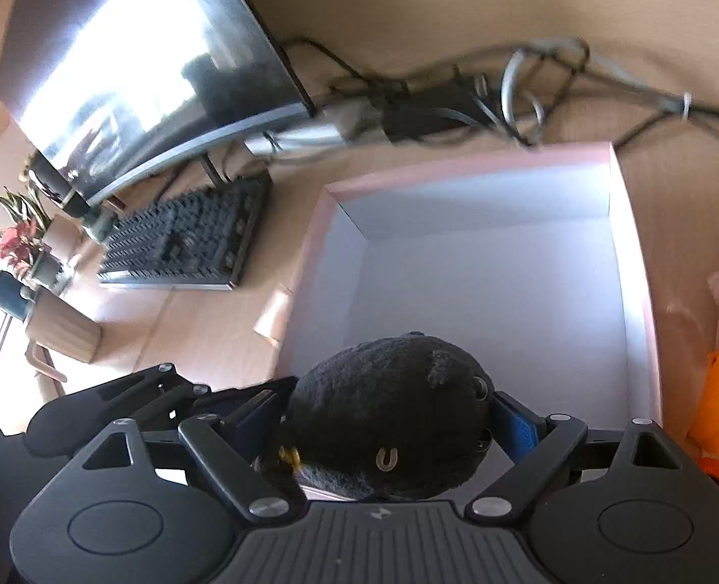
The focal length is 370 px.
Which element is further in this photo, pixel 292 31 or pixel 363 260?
pixel 292 31

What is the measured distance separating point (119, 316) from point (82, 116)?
0.320 metres

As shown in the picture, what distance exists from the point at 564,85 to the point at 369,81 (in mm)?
207

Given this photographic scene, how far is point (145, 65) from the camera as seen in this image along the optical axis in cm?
30.1

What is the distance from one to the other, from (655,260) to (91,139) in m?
0.715

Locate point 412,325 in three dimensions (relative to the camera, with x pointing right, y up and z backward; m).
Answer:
(0.035, -0.022, -0.253)

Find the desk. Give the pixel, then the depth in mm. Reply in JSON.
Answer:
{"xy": [204, 325], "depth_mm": 376}

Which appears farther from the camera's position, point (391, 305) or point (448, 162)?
point (391, 305)

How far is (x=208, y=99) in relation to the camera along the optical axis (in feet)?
1.058

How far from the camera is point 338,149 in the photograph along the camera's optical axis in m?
0.413

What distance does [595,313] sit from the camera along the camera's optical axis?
194 millimetres

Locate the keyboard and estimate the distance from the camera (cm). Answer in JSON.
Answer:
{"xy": [183, 239], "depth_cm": 42.2}

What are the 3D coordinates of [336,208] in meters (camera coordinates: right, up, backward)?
(-0.017, 0.061, -0.273)

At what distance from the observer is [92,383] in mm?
470

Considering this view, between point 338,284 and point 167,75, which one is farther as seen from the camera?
point 167,75

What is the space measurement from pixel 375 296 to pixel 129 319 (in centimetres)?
40.4

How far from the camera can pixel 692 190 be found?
0.191 meters

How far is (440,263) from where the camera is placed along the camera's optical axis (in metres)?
0.265

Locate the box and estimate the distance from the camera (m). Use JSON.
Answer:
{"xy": [634, 280], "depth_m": 0.141}

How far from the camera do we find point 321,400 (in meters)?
0.116

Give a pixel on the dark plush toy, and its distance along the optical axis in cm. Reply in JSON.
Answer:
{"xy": [391, 411], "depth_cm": 10.8}
